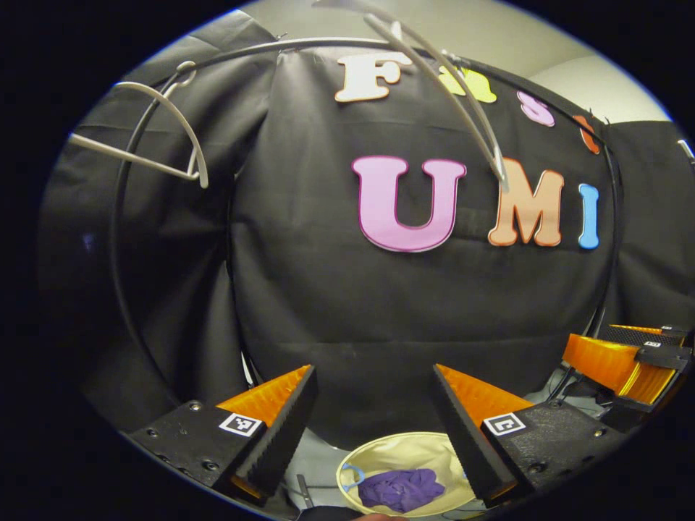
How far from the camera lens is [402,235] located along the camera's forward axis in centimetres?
57.6

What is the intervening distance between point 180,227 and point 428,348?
2.343 ft

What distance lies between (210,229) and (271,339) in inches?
14.06

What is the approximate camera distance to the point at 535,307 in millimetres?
515

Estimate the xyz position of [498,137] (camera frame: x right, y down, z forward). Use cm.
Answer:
(43.9, -43.3, 49.2)

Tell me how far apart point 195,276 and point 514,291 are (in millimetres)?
854

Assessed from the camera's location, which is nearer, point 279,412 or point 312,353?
point 279,412

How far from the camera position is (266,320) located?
22.58 inches

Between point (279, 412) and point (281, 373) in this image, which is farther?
point (281, 373)

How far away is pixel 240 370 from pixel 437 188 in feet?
2.526

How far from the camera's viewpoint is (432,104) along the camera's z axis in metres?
0.504

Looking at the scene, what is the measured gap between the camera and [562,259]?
0.501 m

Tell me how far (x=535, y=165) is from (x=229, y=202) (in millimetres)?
930

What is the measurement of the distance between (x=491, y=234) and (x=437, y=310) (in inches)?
11.19

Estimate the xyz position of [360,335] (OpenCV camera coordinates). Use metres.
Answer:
(0.032, 0.229, 0.592)

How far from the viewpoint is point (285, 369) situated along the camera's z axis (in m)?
0.581

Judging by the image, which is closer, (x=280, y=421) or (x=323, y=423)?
(x=280, y=421)

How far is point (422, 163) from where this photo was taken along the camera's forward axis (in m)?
0.547

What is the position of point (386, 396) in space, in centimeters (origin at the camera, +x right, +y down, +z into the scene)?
(10.7, 48.1, 59.8)

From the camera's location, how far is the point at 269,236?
0.565 metres

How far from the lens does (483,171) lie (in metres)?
0.518
